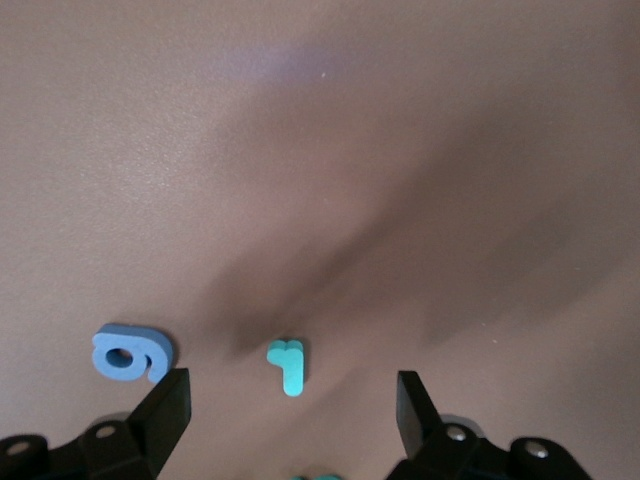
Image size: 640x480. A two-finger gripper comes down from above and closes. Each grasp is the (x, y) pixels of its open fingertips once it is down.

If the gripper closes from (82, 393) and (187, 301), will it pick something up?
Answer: Yes

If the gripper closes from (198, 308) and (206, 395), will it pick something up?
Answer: No

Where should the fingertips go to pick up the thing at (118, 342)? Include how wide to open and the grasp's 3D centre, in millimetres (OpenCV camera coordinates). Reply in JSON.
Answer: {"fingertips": [[134, 305], [139, 392]], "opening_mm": 46, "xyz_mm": [-86, 50, 178]}

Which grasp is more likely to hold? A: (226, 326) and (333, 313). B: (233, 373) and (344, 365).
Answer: B

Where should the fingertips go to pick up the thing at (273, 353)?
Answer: [[244, 300], [328, 417]]

